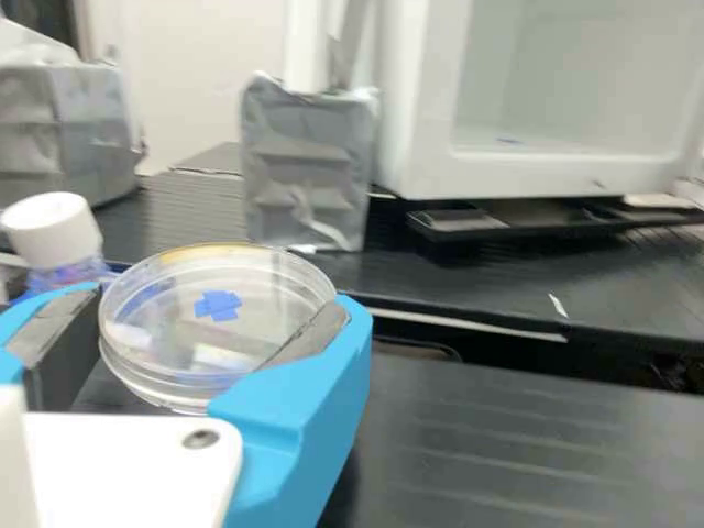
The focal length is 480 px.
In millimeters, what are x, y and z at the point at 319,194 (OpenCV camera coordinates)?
(-27, -52, 355)

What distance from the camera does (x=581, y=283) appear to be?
34.7cm

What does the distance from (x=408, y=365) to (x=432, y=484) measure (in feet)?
0.23

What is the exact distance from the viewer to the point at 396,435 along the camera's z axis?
0.19 metres

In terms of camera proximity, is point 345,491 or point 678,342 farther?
point 678,342

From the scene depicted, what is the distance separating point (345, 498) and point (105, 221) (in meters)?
0.33

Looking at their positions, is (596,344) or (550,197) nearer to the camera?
(596,344)

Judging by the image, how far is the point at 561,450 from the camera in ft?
0.62

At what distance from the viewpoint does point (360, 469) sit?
0.565ft

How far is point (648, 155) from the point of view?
1.575 feet

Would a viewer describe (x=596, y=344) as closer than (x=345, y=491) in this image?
No

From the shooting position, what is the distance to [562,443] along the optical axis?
0.627 feet

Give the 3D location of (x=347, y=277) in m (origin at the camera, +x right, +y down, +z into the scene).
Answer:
(-0.007, 0.010, 0.330)

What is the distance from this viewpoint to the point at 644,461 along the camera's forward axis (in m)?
0.19

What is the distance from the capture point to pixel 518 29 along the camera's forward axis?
661mm

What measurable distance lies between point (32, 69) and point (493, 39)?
0.55 m

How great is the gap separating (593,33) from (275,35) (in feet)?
2.59

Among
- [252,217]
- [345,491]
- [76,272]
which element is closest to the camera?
[345,491]

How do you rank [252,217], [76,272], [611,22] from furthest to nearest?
[611,22]
[252,217]
[76,272]

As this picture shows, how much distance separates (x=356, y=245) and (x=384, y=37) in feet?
0.53

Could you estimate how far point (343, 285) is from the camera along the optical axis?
32.0cm

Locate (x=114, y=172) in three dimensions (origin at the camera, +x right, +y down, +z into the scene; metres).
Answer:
(-0.218, -0.083, 0.438)

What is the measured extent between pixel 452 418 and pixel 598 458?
2.19 inches
